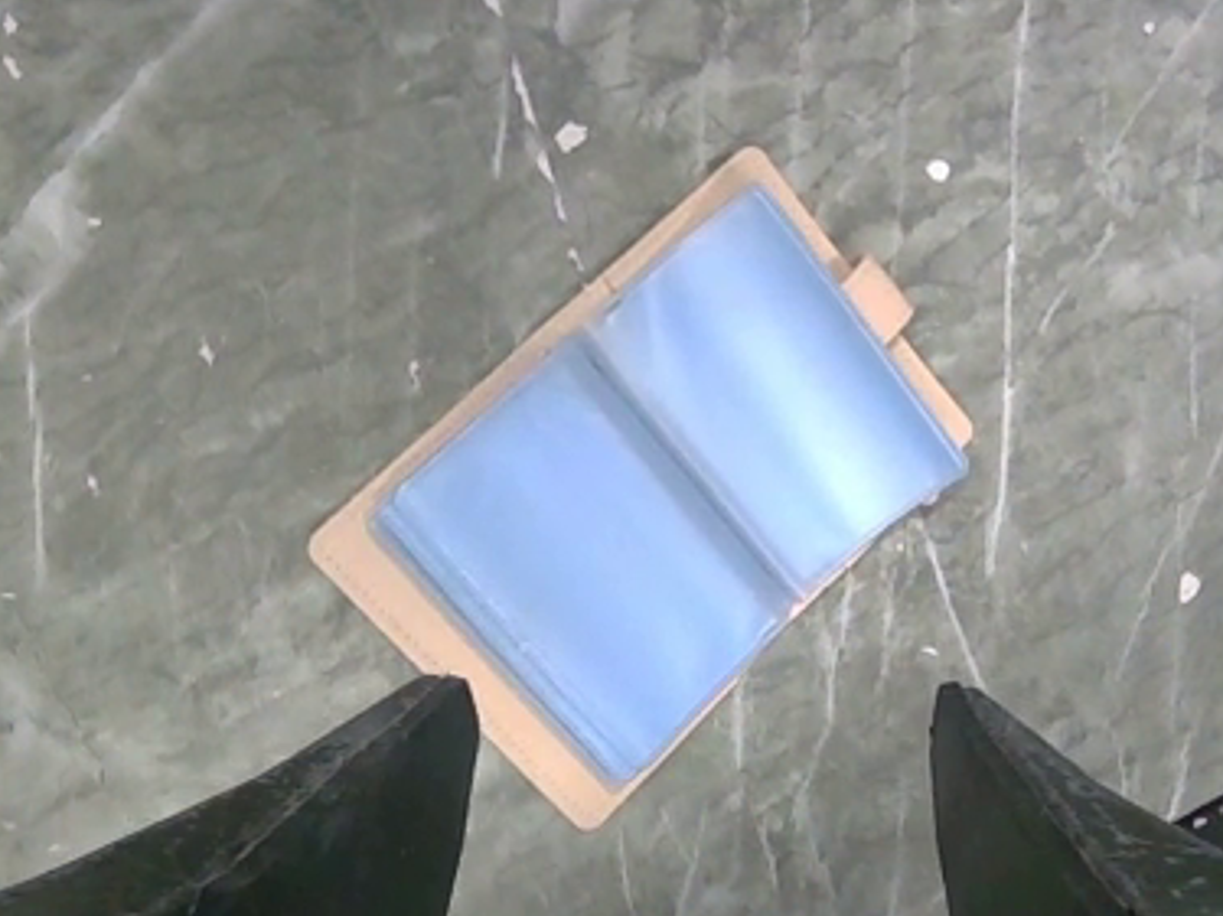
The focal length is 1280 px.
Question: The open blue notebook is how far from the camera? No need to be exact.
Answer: Depth: 325 millimeters.

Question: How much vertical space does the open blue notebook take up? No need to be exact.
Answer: I'd say 30 millimeters.

